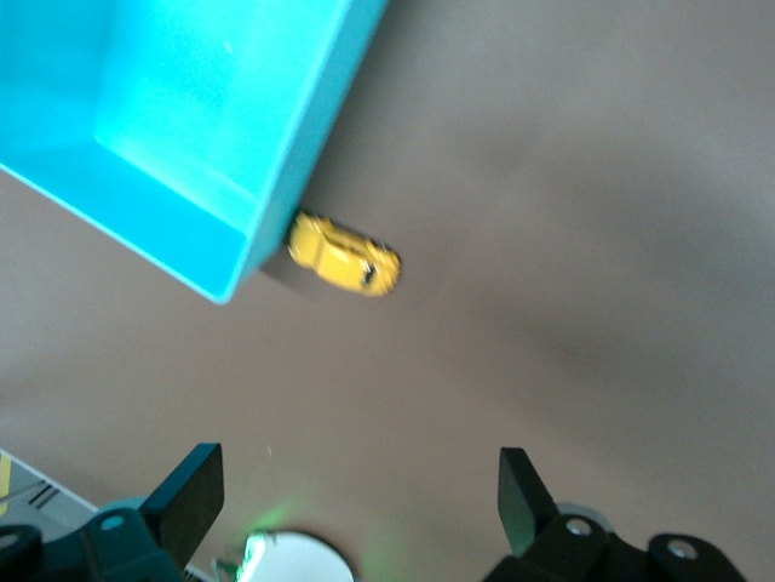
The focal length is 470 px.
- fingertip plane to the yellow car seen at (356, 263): 27.0 cm.
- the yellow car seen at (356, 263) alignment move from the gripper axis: Left: 2.2 cm, up: 6.8 cm.
